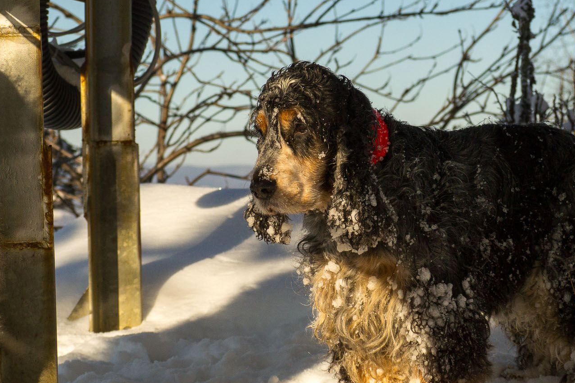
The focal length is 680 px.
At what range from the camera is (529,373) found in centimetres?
384

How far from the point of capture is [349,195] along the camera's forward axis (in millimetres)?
2896

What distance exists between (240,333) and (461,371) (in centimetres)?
225

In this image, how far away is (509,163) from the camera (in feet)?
11.0

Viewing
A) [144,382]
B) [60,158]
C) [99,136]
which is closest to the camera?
[144,382]

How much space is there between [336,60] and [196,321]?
437cm

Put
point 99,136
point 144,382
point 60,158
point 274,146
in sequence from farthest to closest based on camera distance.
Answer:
point 60,158
point 99,136
point 144,382
point 274,146

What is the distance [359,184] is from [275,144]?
1.32 feet

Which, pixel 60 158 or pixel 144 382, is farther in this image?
pixel 60 158

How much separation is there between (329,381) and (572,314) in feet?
4.59

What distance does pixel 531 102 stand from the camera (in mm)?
7947

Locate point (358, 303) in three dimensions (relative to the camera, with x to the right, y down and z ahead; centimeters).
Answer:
(33, 52, 315)

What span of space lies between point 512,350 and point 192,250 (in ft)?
10.1

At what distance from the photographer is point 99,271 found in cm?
509

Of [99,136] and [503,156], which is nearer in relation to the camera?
[503,156]

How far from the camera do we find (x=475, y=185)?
320cm

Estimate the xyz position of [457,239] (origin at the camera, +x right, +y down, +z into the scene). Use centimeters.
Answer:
(78, 22, 311)

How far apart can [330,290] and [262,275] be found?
2688mm

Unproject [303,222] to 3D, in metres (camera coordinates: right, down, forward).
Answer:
(0.08, 0.15, 3.28)

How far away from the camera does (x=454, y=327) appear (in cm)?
304

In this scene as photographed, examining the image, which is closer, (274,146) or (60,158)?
(274,146)

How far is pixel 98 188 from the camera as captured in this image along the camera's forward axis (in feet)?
16.7

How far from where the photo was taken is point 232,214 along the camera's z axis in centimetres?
694
